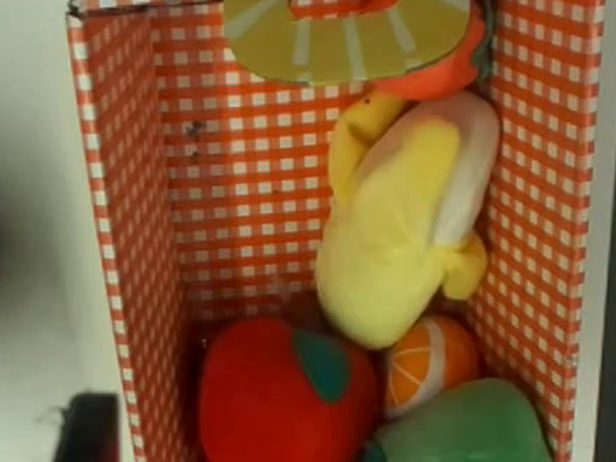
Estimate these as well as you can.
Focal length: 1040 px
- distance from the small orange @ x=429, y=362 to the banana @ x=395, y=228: 8 cm.
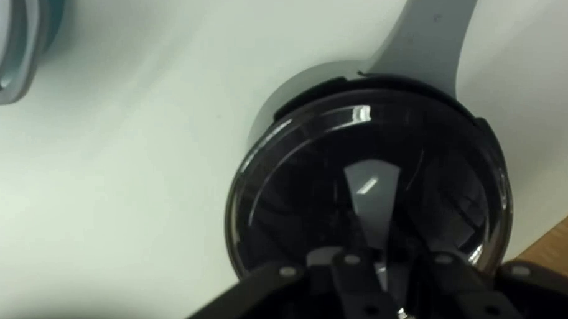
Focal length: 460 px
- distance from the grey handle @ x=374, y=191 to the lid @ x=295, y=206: 3 cm.
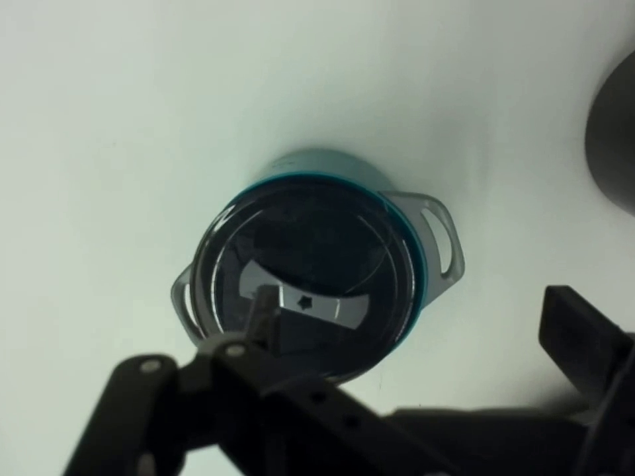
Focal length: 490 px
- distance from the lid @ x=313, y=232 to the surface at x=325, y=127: 10 cm.
